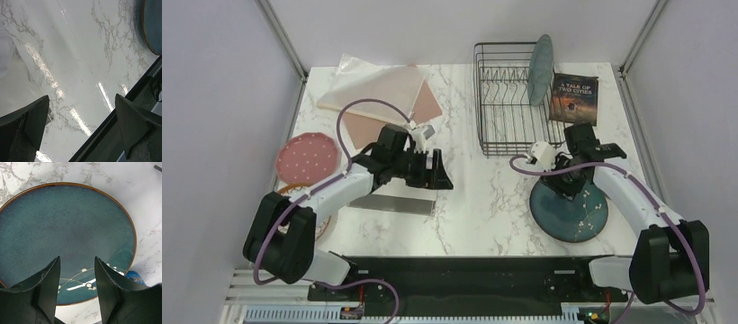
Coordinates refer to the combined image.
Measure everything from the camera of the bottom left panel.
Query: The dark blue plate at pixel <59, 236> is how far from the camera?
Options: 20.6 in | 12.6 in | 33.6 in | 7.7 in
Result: 7.7 in
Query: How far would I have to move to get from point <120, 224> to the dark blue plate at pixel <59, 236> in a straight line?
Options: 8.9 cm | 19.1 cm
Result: 8.9 cm
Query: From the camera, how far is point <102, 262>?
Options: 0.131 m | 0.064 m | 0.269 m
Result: 0.131 m
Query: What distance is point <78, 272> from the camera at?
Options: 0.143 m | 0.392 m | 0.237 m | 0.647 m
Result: 0.237 m
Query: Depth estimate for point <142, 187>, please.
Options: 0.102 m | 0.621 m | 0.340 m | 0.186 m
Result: 0.186 m
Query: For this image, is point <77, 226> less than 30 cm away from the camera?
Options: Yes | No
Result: Yes
